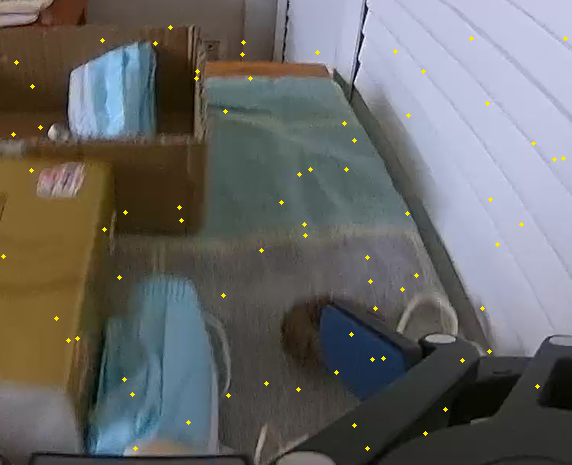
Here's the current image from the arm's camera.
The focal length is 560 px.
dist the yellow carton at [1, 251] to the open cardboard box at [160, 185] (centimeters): 9.6
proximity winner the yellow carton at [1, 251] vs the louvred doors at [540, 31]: yellow carton
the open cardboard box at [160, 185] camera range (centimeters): 27.6
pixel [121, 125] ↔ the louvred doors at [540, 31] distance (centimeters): 23.1
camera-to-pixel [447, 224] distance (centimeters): 33.4
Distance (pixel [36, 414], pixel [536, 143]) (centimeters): 23.4
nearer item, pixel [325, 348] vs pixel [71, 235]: pixel [325, 348]
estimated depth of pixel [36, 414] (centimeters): 16.7
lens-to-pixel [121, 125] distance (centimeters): 31.0
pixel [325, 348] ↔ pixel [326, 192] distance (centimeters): 20.9
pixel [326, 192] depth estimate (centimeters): 34.0
